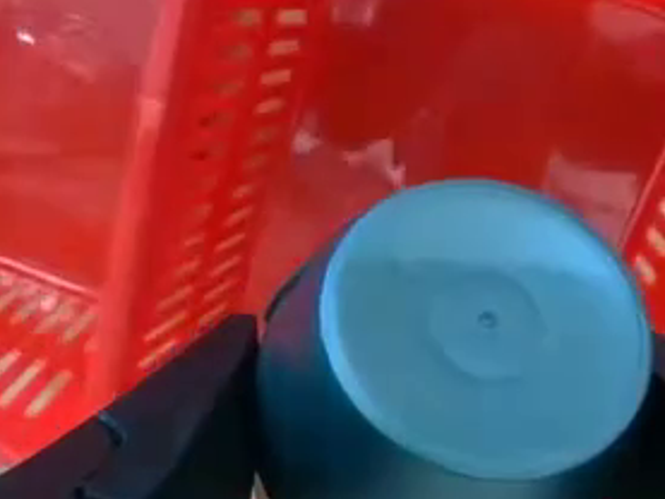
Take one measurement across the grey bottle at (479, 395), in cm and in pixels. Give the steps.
Actual span: about 4.0 cm
Edges: (258, 395), (644, 395)
Span in pixels = 644 - 258 = 386 px
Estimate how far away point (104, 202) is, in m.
0.212
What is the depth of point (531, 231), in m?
0.081
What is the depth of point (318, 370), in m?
0.076
